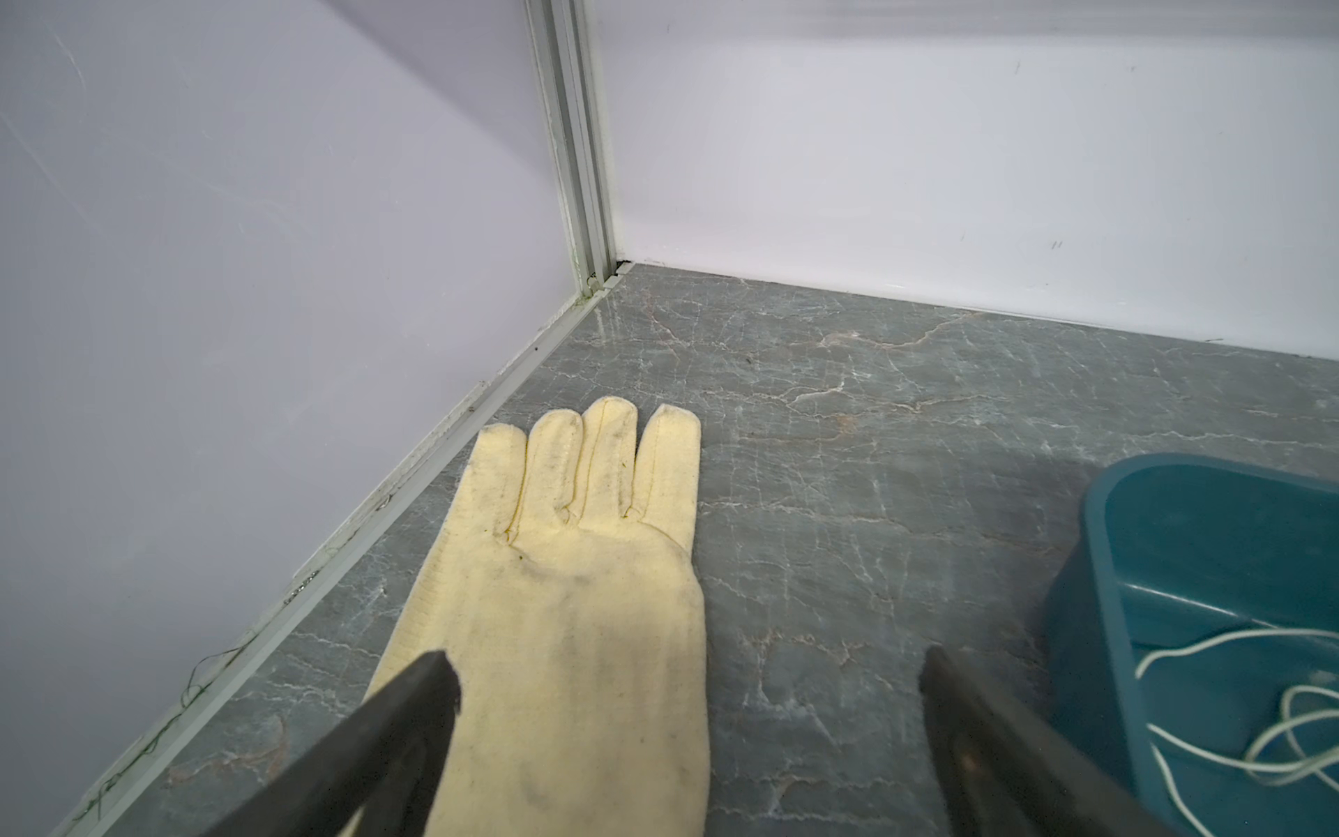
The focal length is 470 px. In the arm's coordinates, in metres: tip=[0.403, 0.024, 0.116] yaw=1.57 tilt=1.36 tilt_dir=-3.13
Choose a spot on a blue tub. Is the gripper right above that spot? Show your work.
Blue tub: at (1206, 550)
Where the gripper would land: (685, 818)
Error right in the image ≈ 0.206 m
Error up in the image ≈ 0.067 m
Image right, in the arm's axes = (cos(yaw), sin(yaw)) = (cos(1.57), sin(1.57)) = (0.001, 1.000)
Image up, in the arm's axes = (-sin(yaw), cos(yaw)) = (-1.000, 0.001)
Move = error right · image right + error up · image up = 0.206 · (0.001, 1.000) + 0.067 · (-1.000, 0.001) = (-0.067, 0.206) m
Goal = tip + move = (0.403, 0.024) + (-0.067, 0.206) = (0.336, 0.230) m
Distance to move = √((-0.067)² + 0.206²) = 0.217 m
Lined up (within 0.02 m)? 0.217 ≥ 0.02, so no
